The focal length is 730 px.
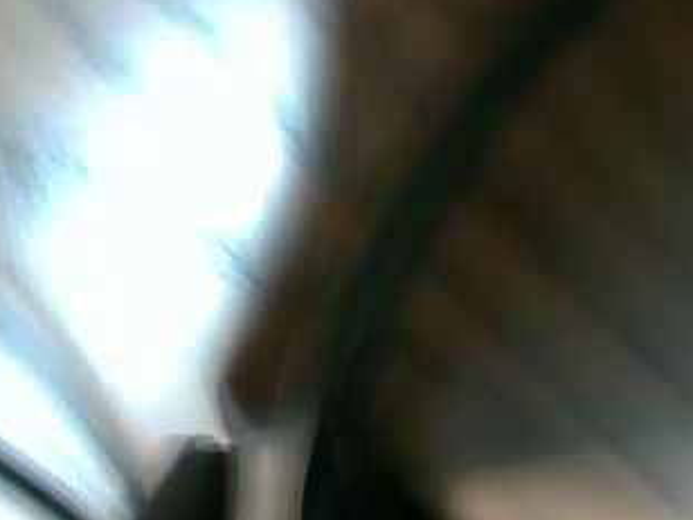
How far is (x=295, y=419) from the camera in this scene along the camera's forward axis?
9.3 centimetres

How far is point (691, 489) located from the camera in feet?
0.302

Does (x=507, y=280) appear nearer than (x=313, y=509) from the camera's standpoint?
Yes

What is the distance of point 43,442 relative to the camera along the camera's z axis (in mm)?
111

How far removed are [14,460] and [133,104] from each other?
7.5 cm

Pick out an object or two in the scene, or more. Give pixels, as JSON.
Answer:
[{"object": "dark cable", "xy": [493, 100]}]

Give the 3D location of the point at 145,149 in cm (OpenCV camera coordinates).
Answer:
(-2.0, -1.1, 7.2)

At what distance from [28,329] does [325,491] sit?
0.045 m

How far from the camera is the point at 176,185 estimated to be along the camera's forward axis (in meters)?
0.074

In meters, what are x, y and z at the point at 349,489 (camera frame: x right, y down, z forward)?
(0.000, 0.024, 0.079)

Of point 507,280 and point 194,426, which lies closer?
point 507,280

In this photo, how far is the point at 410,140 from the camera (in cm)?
6.7

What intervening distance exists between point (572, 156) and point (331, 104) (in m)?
0.022

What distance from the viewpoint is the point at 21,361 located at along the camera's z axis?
0.099 metres

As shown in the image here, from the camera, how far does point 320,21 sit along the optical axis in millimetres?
60

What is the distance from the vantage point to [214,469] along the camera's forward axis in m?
0.081

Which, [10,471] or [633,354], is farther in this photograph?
[10,471]
